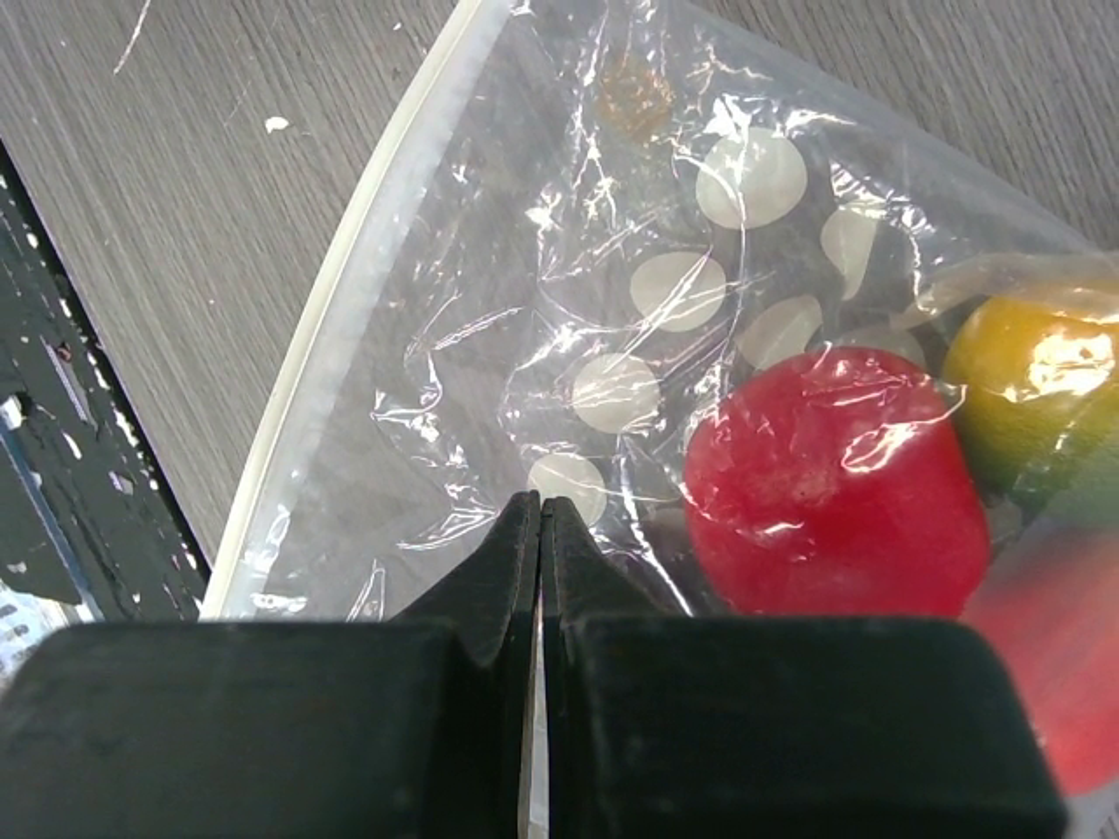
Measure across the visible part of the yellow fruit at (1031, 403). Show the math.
Actual size ≈ 4.8 cm
Edges: (1031, 291), (1031, 511)
Size in pixels = 511 - 291 = 220 px
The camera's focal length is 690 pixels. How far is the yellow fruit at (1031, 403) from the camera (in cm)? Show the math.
Distance = focal length · actual size / size in pixels = 690 · 4.8 / 220 = 15.1 cm
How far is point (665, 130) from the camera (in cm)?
21.1
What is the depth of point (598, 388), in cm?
22.5
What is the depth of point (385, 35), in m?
0.237
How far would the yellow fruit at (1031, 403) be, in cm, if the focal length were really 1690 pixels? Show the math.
Distance = focal length · actual size / size in pixels = 1690 · 4.8 / 220 = 36.9 cm
